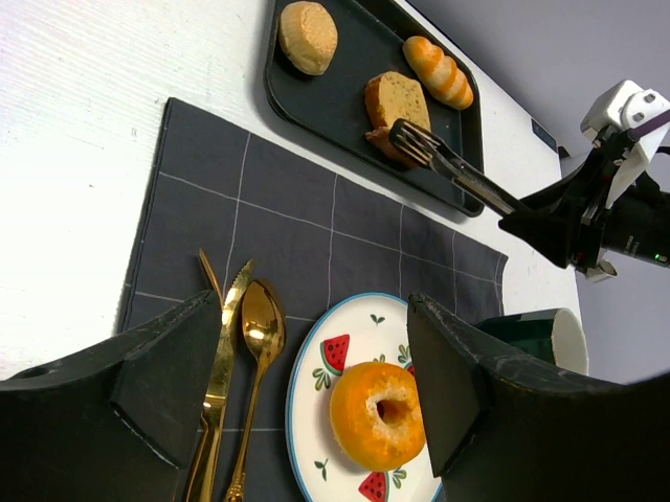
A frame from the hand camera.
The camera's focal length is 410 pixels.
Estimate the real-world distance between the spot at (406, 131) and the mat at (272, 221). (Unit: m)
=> About 0.170 metres
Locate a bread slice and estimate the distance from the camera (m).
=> (396, 103), 0.456 metres
